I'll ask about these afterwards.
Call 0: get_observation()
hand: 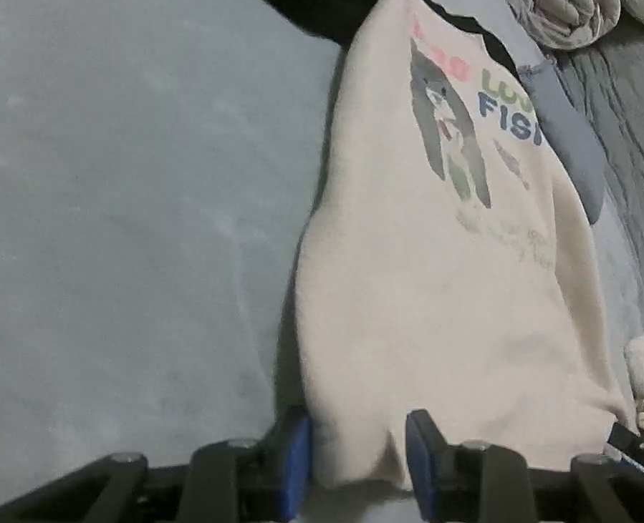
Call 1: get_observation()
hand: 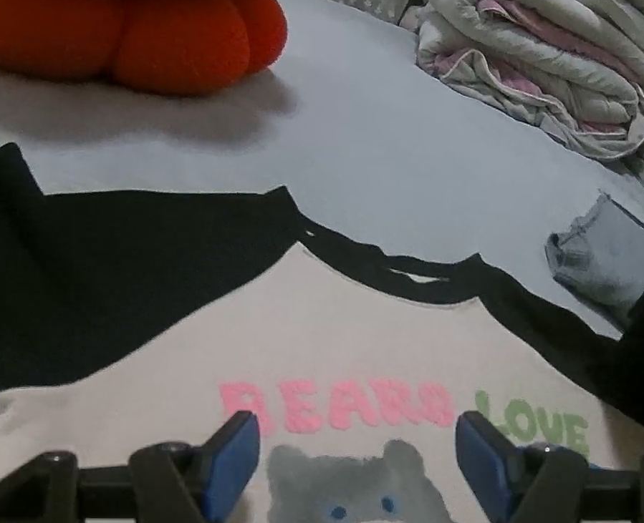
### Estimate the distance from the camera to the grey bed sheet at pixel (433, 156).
About 546 millimetres

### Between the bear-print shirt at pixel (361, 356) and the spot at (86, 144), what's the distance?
About 213 millimetres

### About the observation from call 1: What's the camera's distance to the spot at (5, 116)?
About 300 millimetres

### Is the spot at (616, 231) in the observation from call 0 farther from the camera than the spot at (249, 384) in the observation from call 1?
Yep

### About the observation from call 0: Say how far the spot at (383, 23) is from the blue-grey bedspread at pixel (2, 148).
About 220 millimetres

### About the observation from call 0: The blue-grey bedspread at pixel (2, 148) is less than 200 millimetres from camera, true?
Yep

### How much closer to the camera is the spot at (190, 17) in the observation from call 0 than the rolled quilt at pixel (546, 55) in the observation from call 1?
704 millimetres

